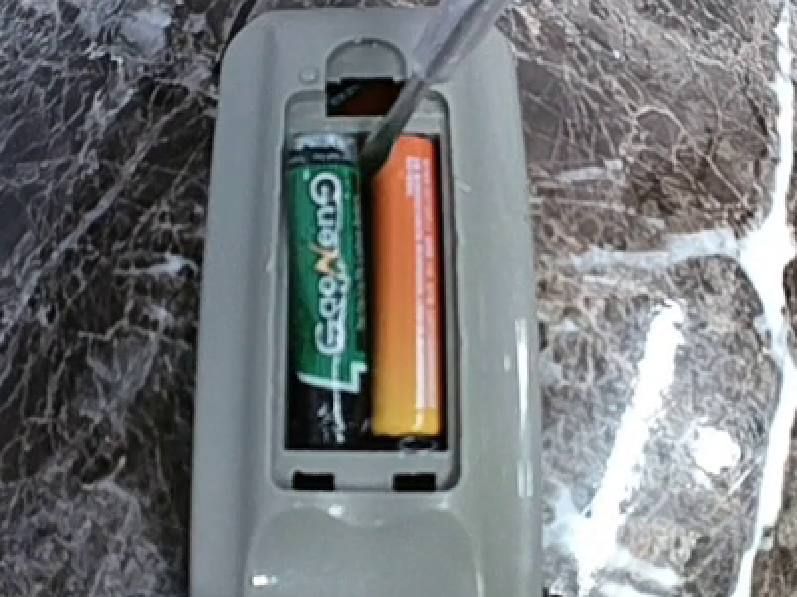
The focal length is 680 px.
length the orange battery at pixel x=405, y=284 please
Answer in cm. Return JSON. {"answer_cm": 4.2}
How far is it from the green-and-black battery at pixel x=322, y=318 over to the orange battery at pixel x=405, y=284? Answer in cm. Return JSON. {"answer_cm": 1.2}
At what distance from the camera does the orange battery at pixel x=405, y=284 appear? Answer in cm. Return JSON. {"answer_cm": 9.1}
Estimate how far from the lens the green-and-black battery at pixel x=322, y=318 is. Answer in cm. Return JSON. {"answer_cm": 8.9}
